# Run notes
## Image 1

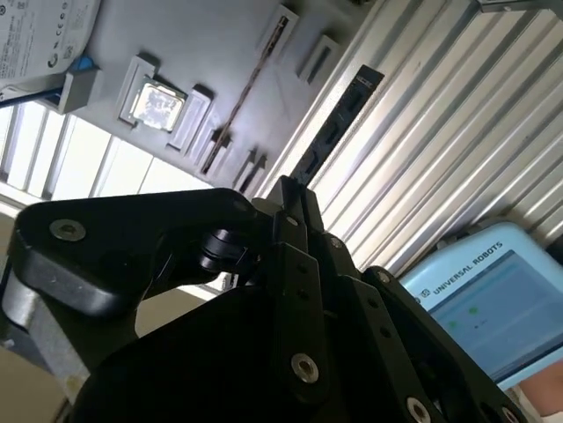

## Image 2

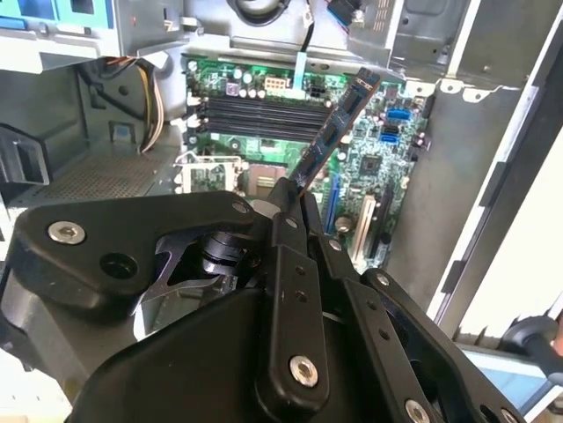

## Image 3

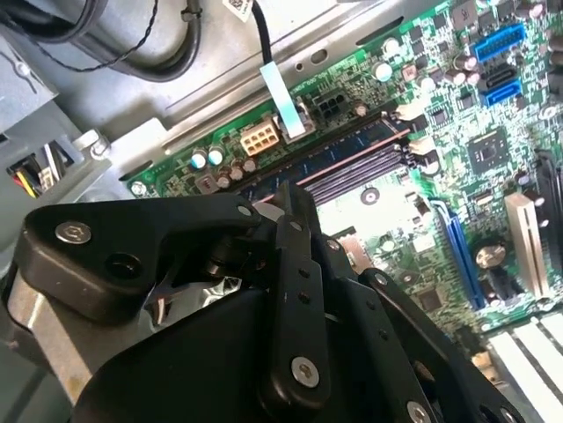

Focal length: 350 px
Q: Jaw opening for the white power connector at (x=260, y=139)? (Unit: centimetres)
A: 1.4cm.
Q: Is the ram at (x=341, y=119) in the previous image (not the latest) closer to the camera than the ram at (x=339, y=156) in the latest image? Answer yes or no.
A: Yes.
